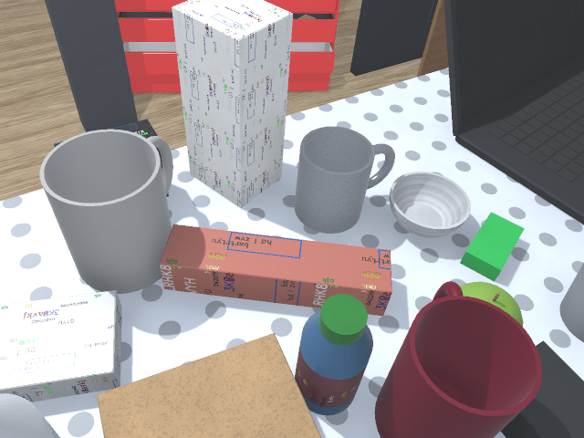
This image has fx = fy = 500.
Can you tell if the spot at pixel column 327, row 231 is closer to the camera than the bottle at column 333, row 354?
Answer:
no
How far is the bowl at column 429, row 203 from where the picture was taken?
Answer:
around 0.531 m
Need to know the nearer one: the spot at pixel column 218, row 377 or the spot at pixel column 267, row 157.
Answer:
the spot at pixel column 218, row 377
